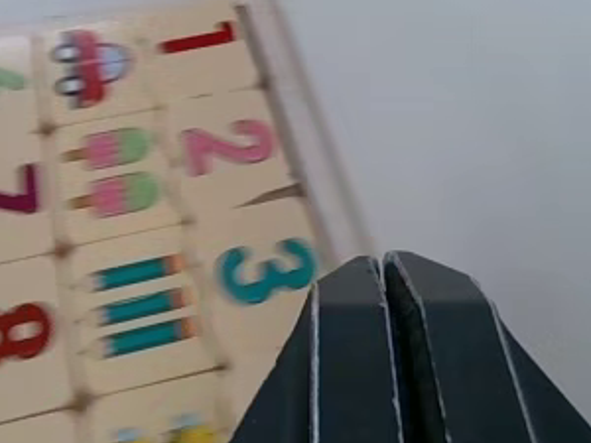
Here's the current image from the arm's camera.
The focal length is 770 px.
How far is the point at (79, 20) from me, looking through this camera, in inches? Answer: 8 inches.
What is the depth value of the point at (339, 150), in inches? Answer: About 7 inches from the camera.
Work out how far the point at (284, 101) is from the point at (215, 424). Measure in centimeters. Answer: I'd say 8 centimeters.
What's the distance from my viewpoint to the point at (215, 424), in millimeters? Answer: The depth is 143 millimeters.
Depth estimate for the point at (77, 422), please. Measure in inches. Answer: 6 inches.
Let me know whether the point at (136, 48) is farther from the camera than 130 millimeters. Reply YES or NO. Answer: YES
